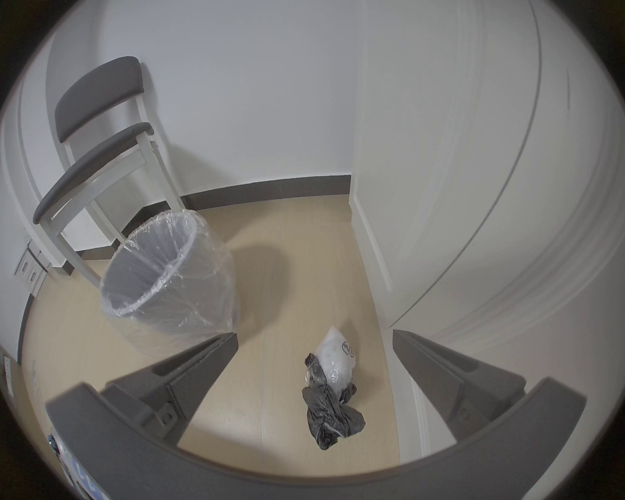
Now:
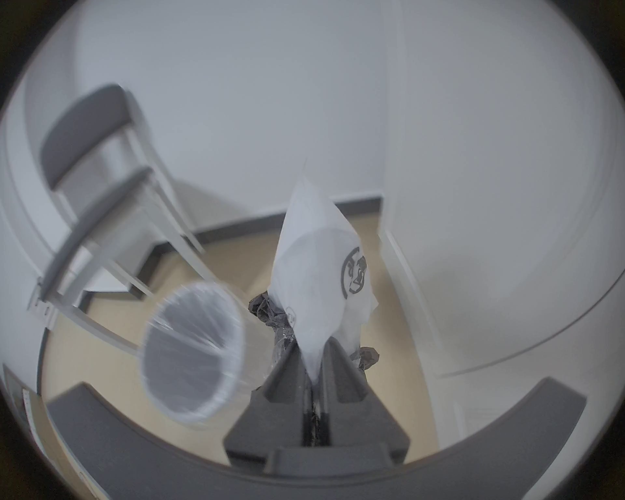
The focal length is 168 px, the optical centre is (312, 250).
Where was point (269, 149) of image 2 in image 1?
[255, 123]
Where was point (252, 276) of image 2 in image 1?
[226, 236]
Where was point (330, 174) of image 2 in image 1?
[309, 150]
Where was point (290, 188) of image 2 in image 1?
[271, 160]
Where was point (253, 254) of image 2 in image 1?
[232, 219]
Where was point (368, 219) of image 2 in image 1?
[342, 197]
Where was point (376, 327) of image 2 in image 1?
[334, 286]
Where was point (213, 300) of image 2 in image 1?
[179, 222]
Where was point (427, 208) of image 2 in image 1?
[373, 157]
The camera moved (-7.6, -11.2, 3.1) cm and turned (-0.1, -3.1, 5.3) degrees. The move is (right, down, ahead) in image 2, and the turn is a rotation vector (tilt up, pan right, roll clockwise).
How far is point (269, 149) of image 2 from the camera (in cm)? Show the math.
In image 1: (255, 123)
Lens distortion: too large to triangulate
Depth by eye ≈ 46.0 cm
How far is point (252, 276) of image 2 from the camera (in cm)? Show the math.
In image 1: (226, 236)
Lens distortion: small
Without the rotation = (226, 236) rotated by (0.1, 3.1, -5.3) degrees = (236, 243)
Shift in y = 243 − 276 = -33 px
Pixels from centre = 243 − 250 = -7 px
Depth = (focal length × move down − pixels from centre × move ahead) / shift = (168 × (-11.2) − (-7) × 3.1) / (-33) = (-1881.6 − (-21.7)) / (-33) = -1859.9 / (-33) = 56.4 cm
